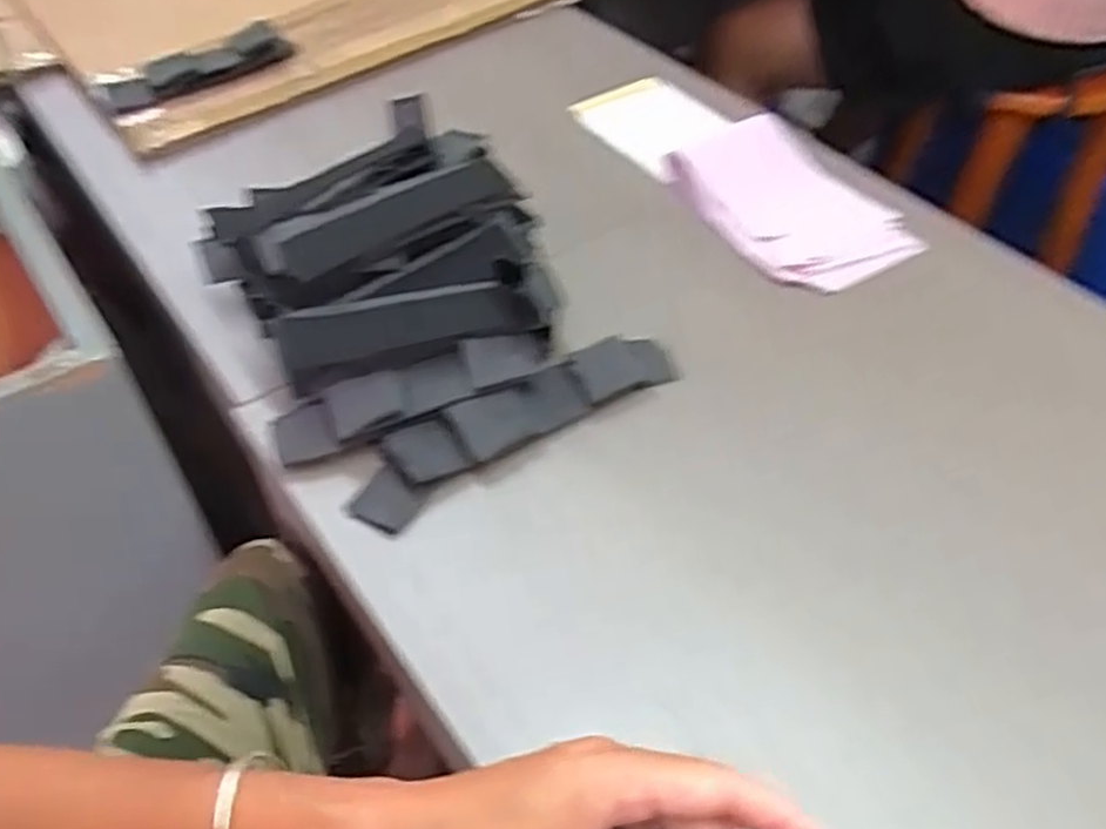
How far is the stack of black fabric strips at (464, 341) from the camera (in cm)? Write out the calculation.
Endpoints: (348, 511), (652, 341)
True span ≈ 26.2 cm
Apparent span = √((652 − 348)² + (511 − 341)²) = 348 px
Focal length ≈ 860 px
Distance from the camera = focal length × true span / apparent span = 860 × 26.2 / 348 = 64.7 cm
